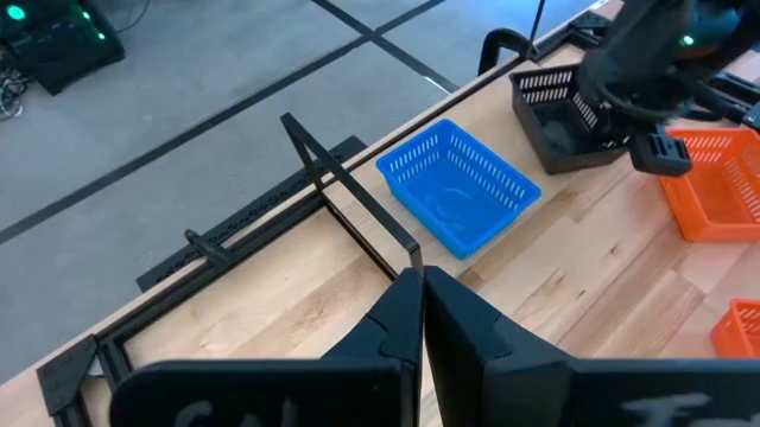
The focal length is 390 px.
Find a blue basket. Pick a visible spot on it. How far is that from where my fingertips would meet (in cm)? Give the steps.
Where the fingertips would meet: pixel (419, 284), depth ≈ 11.0 cm
Blue basket: pixel (466, 193), depth ≈ 49.5 cm
Forward = object depth - fingertip depth = 49.5 - 11.0 = 38.5 cm
Right of the fingertips ≈ 9.6 cm
Down from the fingertips ≈ -4.9 cm
Straight-line distance = √(forward² + right² + down²) = √(38.5² + 9.6² + (-4.9)²) = 40.0 cm
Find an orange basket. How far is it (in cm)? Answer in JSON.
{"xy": [714, 195], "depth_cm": 51.0}
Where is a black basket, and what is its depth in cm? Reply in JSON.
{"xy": [558, 118], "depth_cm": 58.8}
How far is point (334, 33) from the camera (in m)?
2.313
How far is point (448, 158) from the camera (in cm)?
52.7
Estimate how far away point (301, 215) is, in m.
0.528
